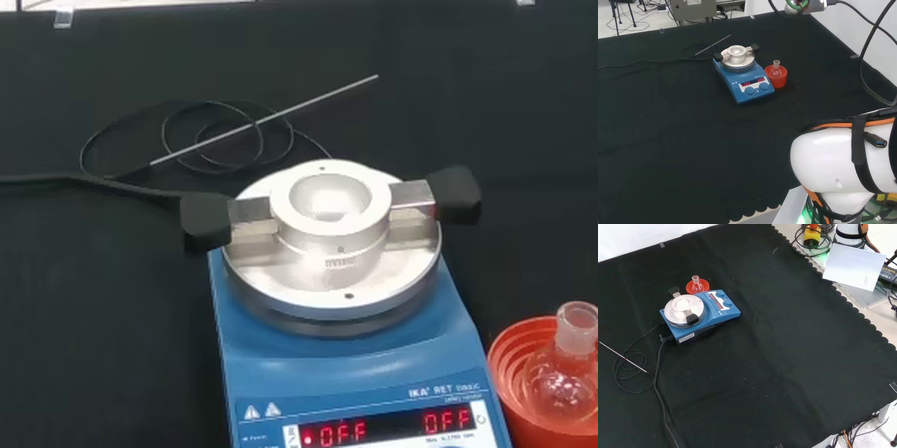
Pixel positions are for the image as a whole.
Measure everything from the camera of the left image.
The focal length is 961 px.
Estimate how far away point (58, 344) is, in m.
0.672
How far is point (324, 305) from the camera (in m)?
0.573
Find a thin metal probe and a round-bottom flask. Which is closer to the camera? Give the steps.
Thin metal probe: pixel (309, 103), depth ~ 89.9 cm
Round-bottom flask: pixel (565, 376), depth ~ 57.4 cm
Compare the depths: 57.4 < 89.9
Answer: round-bottom flask
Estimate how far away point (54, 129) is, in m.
0.872
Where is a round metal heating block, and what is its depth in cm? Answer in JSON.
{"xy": [331, 242], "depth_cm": 58.3}
